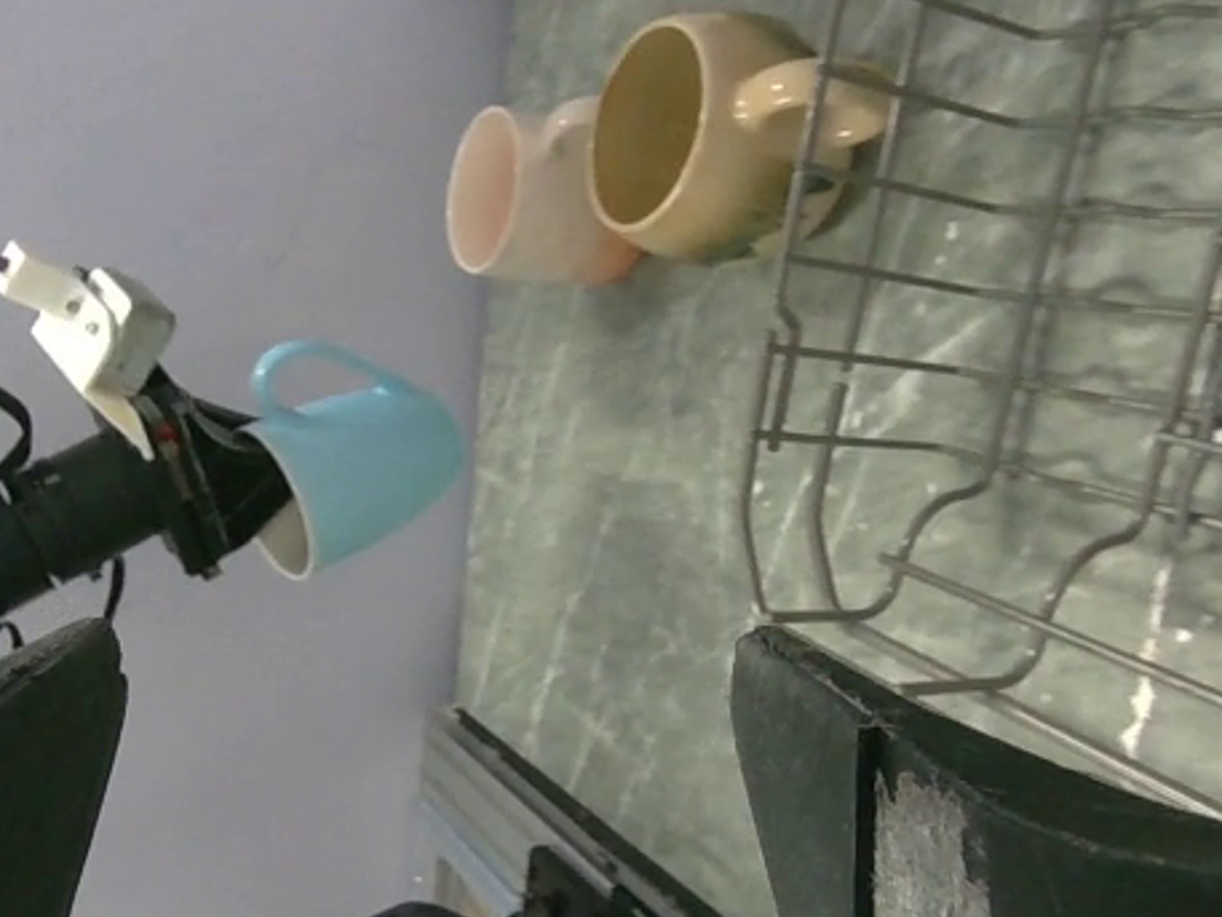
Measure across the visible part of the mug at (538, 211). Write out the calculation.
Physical size ≈ 8.3 cm
Edge pixels: (529, 117), (546, 279)
Apparent size = √((546 − 529)² + (279 − 117)²) = 163 px
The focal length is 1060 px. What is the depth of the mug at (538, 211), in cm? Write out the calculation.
Distance = focal length × physical size / apparent size = 1060 × 8.3 / 163 = 54.0 cm
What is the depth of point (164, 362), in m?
0.715
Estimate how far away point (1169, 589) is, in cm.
32.2
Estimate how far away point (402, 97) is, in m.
0.749
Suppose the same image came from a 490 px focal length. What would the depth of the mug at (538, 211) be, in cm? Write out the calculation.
Distance = focal length × physical size / apparent size = 490 × 8.3 / 163 = 25.0 cm
